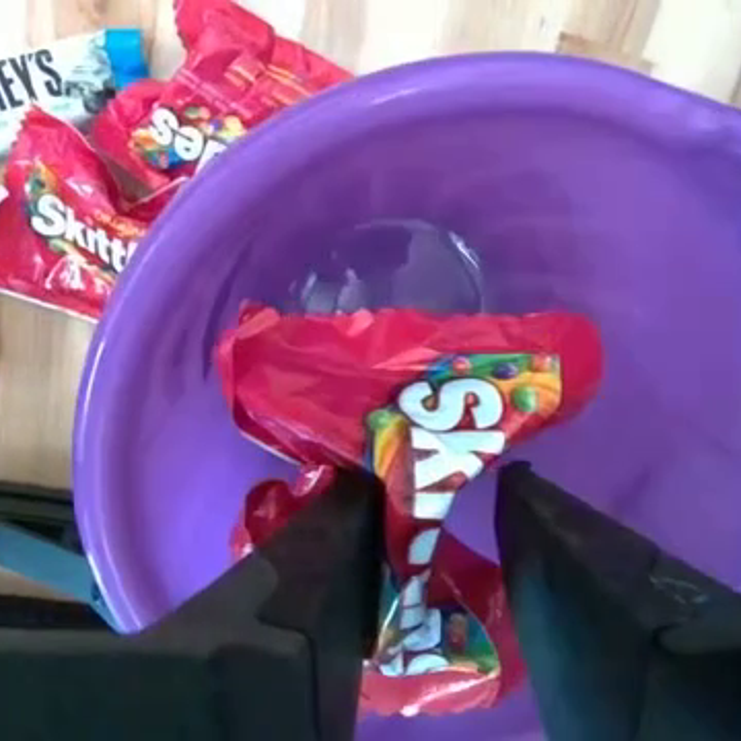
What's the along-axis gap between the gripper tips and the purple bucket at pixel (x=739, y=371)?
0.058 m.
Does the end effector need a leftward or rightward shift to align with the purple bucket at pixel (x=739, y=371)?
Right.
